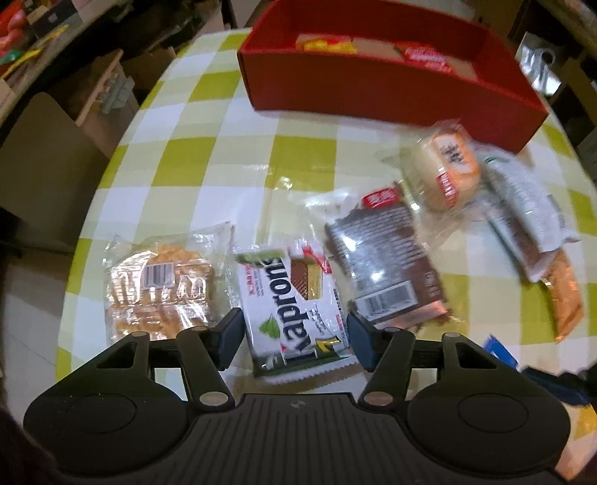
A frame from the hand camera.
lens-to-point (137, 136) distance	0.248 m
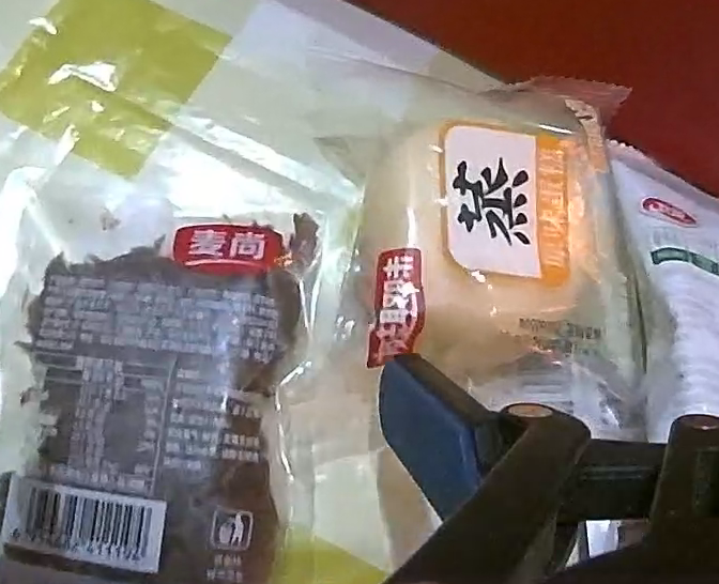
lens-to-point (607, 42) distance	0.195 m
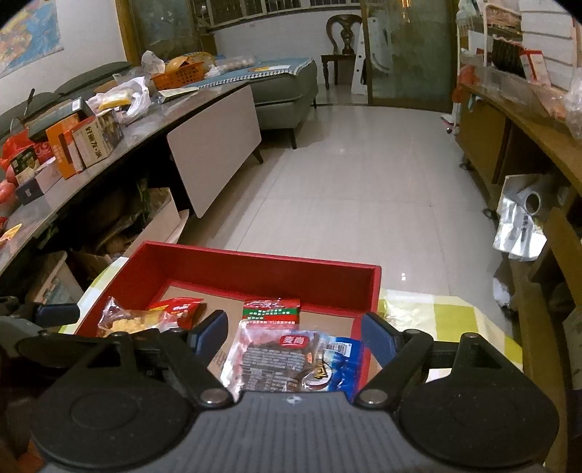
lens-to-point (394, 165) distance	1.052 m
